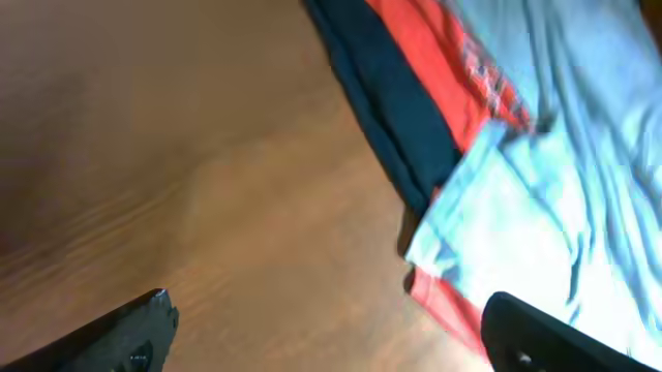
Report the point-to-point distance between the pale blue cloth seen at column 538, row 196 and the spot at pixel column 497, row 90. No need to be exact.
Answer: 102 mm or so.
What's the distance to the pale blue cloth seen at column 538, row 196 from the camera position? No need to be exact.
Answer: About 288 mm.
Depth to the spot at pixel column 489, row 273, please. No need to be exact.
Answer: I'd say 281 mm.
